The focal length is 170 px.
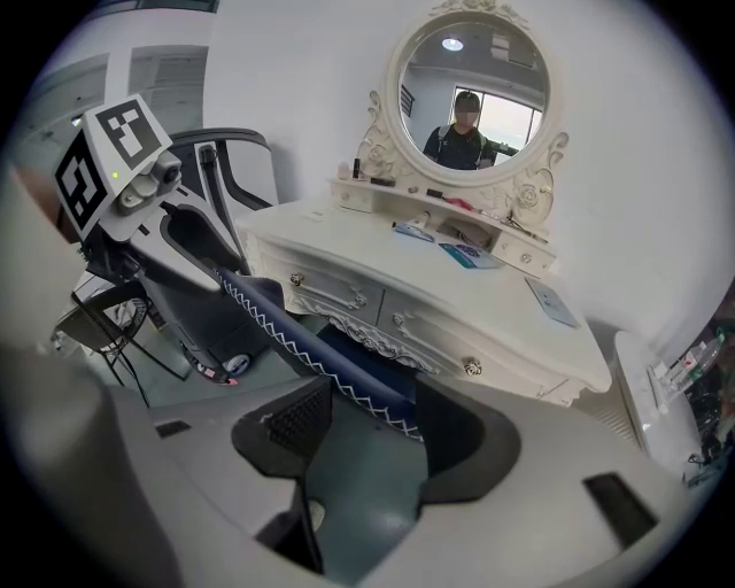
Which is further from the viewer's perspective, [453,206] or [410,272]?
[453,206]

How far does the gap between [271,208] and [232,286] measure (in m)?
0.495

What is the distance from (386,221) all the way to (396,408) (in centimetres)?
48.5

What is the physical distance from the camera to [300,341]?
4.16 inches

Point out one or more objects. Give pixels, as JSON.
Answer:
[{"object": "oval mirror", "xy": [473, 99]}]

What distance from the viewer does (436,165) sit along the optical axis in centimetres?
45.3

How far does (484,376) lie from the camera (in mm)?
268

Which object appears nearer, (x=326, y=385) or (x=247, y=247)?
(x=326, y=385)

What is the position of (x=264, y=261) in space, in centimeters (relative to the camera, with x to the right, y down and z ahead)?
(-31.2, -9.1, 44.7)

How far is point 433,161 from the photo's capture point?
0.459 m

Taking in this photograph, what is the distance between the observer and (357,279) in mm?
324

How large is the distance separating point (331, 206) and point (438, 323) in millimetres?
501

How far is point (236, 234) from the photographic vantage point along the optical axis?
0.544 m

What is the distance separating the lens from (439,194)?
18.51 inches

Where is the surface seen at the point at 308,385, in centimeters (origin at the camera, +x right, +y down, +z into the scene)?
(-3.1, 4.4, 7.4)

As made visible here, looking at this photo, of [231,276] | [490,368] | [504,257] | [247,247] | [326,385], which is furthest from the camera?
[247,247]

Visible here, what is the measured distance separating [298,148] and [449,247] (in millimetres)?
797

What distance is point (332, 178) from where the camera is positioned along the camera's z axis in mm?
516
